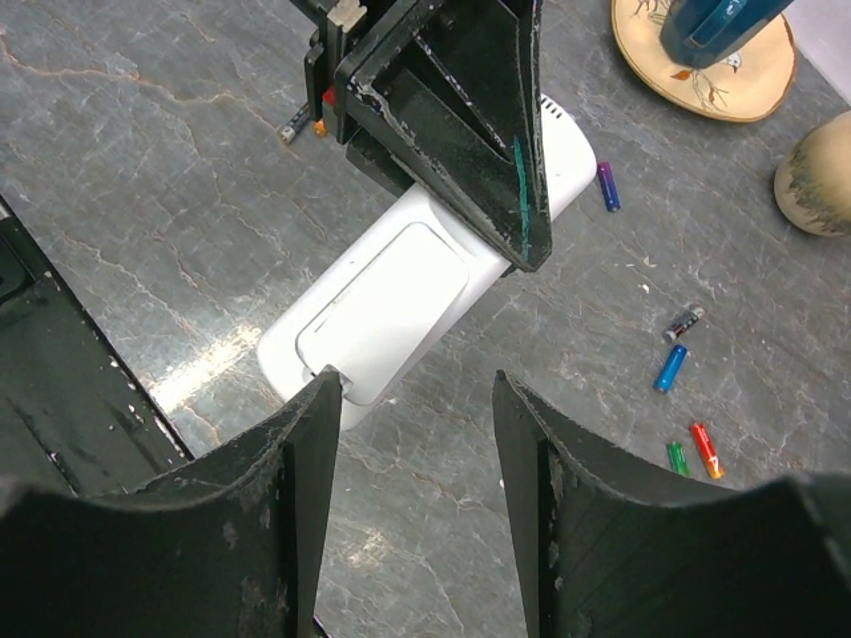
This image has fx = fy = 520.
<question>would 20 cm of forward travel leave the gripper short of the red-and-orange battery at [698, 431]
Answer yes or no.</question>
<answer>no</answer>
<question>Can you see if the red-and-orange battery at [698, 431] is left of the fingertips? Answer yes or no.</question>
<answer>no</answer>
